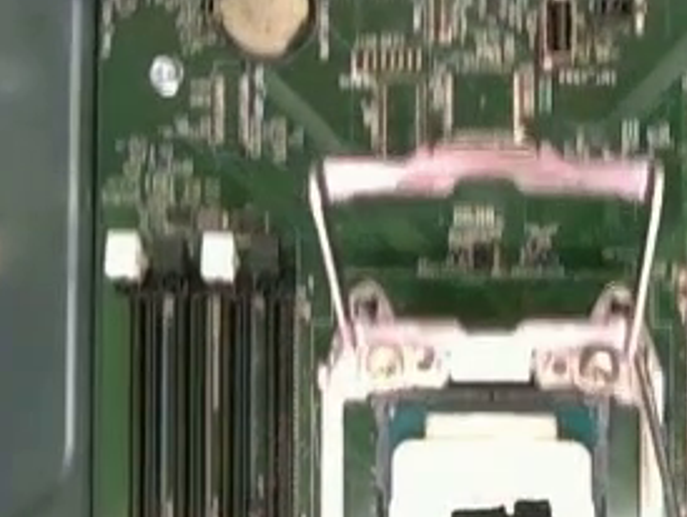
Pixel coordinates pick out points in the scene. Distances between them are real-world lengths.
straight-line distance pixel (x=196, y=204) to pixel (x=73, y=458): 6.1 centimeters
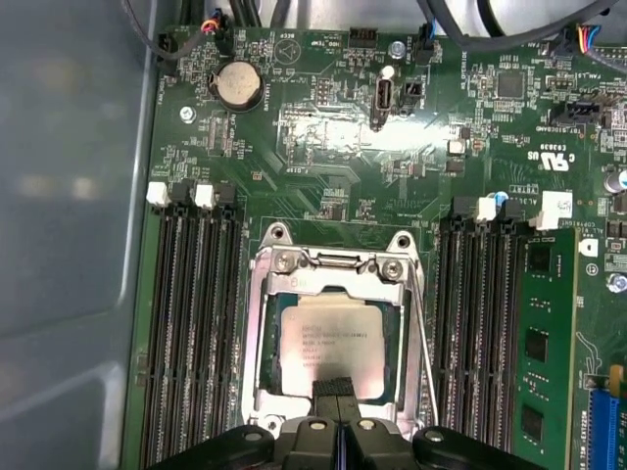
straight-line distance the silvery cpu cover at pixel (x=263, y=324) to pixel (x=316, y=311): 2.4 centimeters
